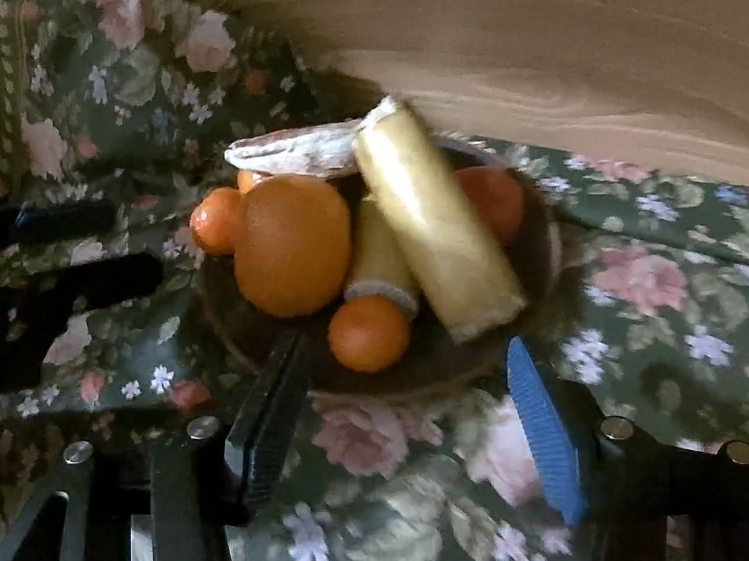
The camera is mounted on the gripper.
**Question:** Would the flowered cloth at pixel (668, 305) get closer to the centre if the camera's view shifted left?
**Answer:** no

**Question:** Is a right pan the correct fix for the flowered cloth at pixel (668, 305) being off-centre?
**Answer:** yes

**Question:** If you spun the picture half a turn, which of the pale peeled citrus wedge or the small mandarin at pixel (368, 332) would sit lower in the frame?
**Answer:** the pale peeled citrus wedge

